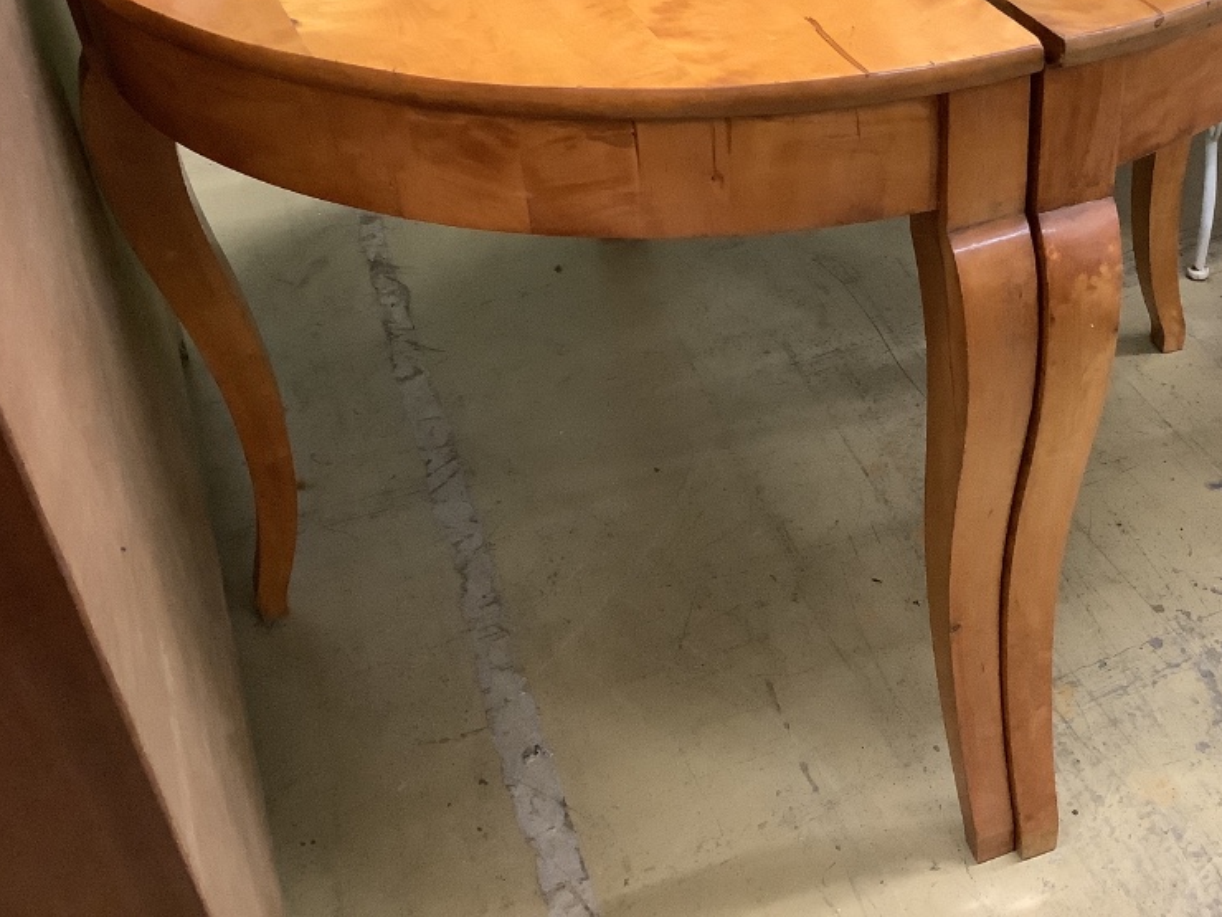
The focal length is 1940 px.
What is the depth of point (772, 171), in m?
1.492
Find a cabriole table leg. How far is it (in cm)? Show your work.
Position in the image: (1054, 483)
Edges: (1023, 853), (1084, 204)
Apparent span = sqrt((1084 - 1023)**2 + (853 - 204)**2) = 652 px
True span ~ 57.1 cm
Distance from the camera = focal length * true span / apparent span = 1940 * 57.1 / 652 = 169.9 cm
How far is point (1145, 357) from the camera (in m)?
2.616
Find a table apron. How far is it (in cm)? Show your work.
Position in the image: (530, 156)
Edges: (124, 95), (937, 197)
Apparent span = sqrt((937 - 124)**2 + (197 - 95)**2) = 819 px
True span ~ 63.9 cm
Distance from the camera = focal length * true span / apparent span = 1940 * 63.9 / 819 = 151.4 cm
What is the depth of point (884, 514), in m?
2.353
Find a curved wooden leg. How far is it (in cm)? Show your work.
Position in the image: (976, 488)
Edges: (976, 228), (976, 853)
Apparent span = 853 - 228 = 625 px
True span ~ 54.1 cm
Distance from the camera = focal length * true span / apparent span = 1940 * 54.1 / 625 = 167.9 cm
